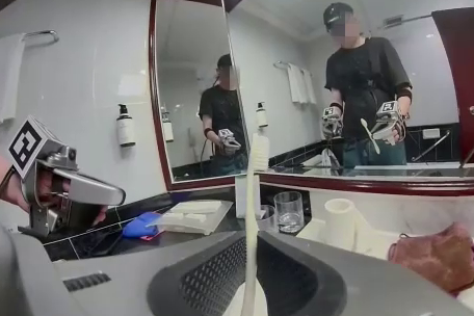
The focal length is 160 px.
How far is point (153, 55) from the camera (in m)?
0.587
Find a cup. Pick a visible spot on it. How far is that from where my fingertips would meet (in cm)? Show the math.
Where the fingertips would meet: at (243, 223), depth ≈ 10.7 cm
Cup: at (287, 202), depth ≈ 43.3 cm
Ahead = object depth - fingertip depth = 43.3 - 10.7 = 32.6 cm
Right of the fingertips ≈ 10.5 cm
Down from the fingertips ≈ 9.7 cm
Distance = √(ahead² + right² + down²) = √(32.6² + 10.5² + 9.7²) = 35.6 cm
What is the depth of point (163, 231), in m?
0.466
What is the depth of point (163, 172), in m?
0.623
